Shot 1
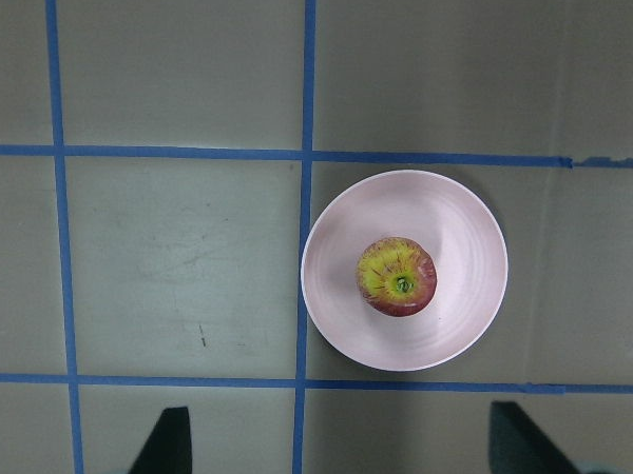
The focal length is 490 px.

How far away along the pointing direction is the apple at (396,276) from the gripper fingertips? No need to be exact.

Along the gripper's pointing direction, the apple at (396,276) lies ahead of the fingertips by 10 inches.

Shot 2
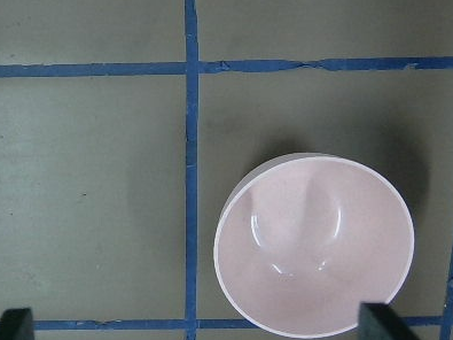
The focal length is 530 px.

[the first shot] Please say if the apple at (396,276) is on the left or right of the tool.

Compared with the jaws, the apple at (396,276) is off to the right.

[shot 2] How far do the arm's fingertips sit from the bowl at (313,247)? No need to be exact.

Distance from the claw tips to the bowl at (313,247) is estimated at 13 inches.

